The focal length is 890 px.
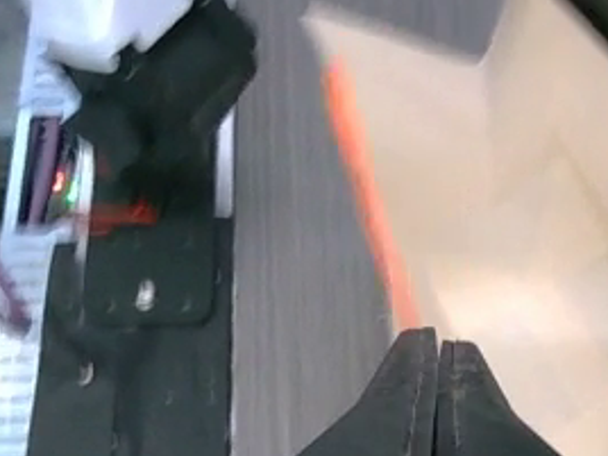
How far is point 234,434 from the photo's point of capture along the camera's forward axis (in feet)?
1.599

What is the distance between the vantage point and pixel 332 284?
0.529 metres

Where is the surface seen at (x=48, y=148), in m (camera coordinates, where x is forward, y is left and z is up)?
(0.562, 0.149, 0.047)

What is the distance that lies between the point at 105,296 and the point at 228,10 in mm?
176

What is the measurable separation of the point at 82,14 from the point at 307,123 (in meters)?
0.207

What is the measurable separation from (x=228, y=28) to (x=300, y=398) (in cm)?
20.1

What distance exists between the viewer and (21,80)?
0.583 m

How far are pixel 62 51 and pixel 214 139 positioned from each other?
149 mm

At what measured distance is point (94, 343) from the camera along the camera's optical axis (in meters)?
0.505

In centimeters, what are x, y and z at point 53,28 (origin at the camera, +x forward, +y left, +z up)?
(41.7, 10.9, 8.8)

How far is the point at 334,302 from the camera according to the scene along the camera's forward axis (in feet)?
1.720

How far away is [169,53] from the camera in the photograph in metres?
0.424

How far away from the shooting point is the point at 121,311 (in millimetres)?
510

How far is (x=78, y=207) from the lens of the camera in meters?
0.541

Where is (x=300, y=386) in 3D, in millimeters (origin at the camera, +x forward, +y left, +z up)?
(501, 1, -89)

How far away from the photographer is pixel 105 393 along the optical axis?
0.493 metres

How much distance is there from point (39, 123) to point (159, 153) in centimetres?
14.9
